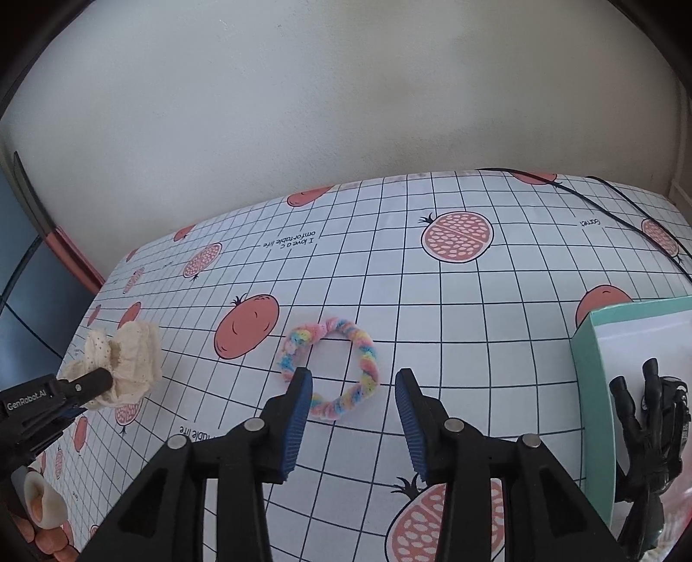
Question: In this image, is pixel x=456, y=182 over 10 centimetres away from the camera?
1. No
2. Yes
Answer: 2. Yes

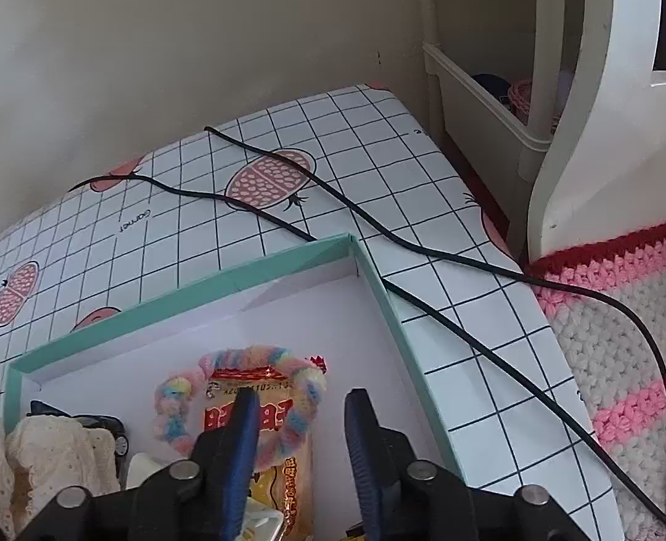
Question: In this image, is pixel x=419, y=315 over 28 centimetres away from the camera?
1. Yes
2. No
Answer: 2. No

